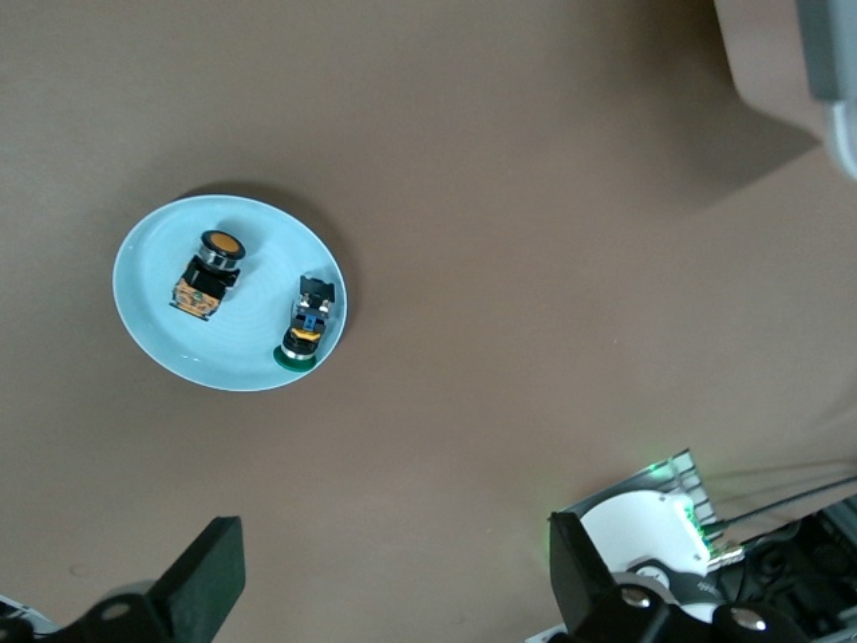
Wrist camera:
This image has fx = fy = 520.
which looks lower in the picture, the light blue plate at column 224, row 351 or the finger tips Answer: the finger tips
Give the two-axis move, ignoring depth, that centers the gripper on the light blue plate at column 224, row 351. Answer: left 7.2 inches / up 0.5 inches
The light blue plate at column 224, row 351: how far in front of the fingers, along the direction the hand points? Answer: ~12.4 inches
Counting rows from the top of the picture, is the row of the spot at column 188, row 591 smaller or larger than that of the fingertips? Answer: larger
